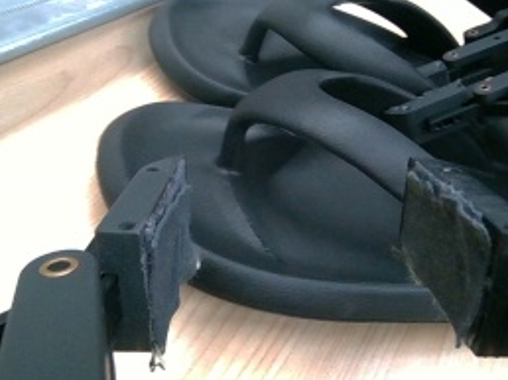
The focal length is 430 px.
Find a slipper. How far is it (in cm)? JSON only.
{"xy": [298, 166], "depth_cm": 21.7}
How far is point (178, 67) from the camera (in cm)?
23.6
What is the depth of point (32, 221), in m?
0.174
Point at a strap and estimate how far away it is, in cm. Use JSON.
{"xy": [339, 40], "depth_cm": 22.3}
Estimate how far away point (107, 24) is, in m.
0.253
